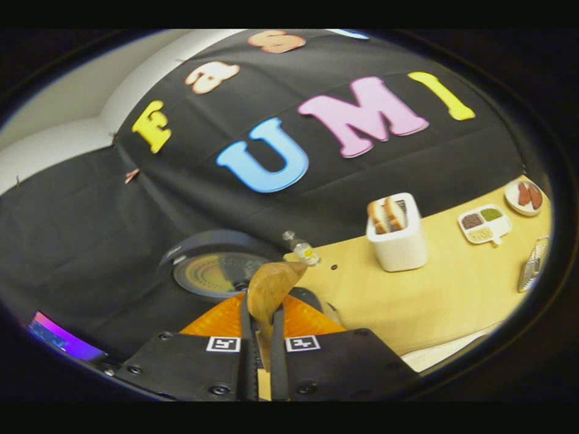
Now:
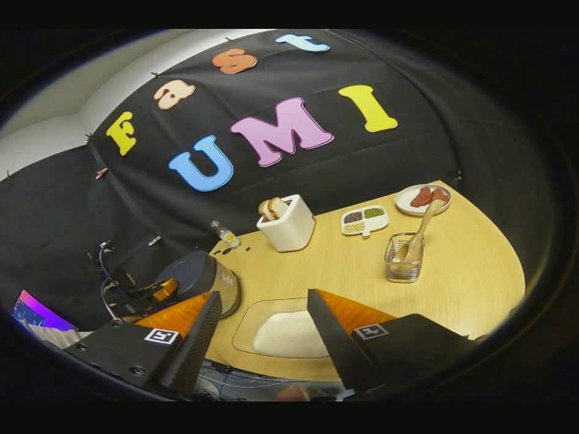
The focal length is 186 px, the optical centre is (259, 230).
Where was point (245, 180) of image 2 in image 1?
[322, 176]
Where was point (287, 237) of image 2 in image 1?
[412, 251]
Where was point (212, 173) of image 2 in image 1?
[278, 167]
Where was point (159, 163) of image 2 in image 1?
[205, 158]
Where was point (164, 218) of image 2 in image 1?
[213, 228]
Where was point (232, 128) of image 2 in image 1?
[301, 108]
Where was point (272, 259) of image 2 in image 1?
[380, 282]
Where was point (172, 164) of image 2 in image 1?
[222, 159]
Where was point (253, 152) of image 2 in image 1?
[333, 139]
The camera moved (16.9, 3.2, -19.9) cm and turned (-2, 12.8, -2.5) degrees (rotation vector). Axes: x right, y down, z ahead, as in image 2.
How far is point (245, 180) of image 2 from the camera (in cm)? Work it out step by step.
Same point in image 1: (322, 176)
Lens distortion: too large to triangulate
Depth by eye: about 81.5 cm
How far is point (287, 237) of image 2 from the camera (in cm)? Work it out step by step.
Same point in image 1: (412, 251)
Lens distortion: too large to triangulate
Depth by eye: about 56.4 cm
